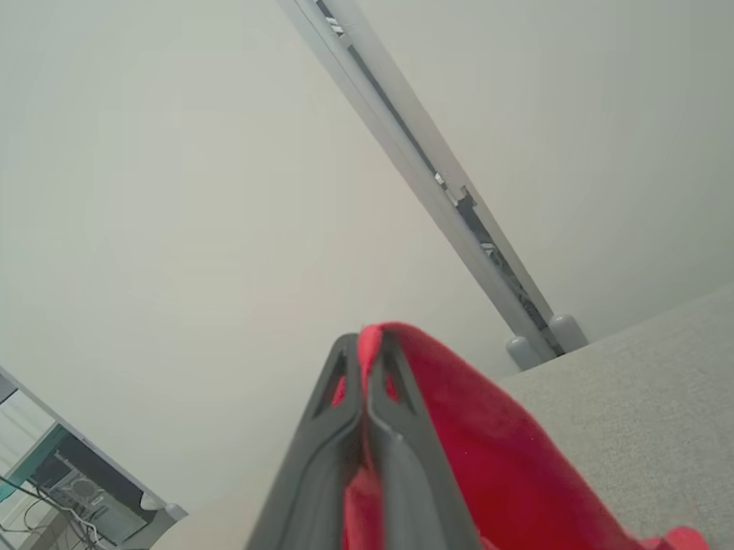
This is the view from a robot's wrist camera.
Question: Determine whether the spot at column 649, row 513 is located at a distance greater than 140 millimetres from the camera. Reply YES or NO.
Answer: YES.

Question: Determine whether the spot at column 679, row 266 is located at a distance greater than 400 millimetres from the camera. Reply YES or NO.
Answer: YES.

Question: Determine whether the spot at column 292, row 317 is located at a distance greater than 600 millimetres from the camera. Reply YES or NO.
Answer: YES.

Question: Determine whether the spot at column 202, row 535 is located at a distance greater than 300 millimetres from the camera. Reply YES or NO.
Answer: YES.

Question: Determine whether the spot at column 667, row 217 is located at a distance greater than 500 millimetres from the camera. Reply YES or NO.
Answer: YES.

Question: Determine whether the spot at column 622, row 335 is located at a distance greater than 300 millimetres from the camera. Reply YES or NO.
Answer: YES.

